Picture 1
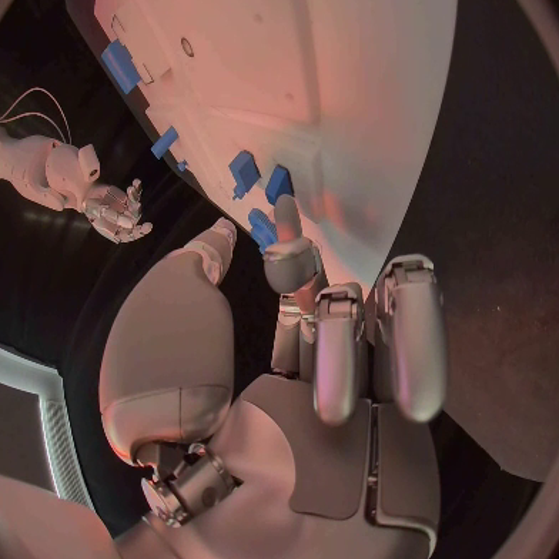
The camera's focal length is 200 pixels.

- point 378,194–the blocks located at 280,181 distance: 6 centimeters
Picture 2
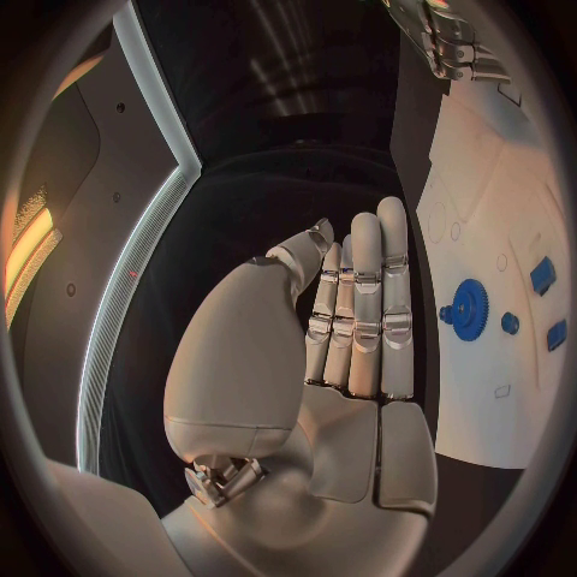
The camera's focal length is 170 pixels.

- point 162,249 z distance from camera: 91 centimeters
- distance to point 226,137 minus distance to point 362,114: 38 centimeters
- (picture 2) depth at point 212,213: 87 centimeters
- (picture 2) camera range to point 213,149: 115 centimeters
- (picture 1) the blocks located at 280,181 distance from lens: 11 centimeters
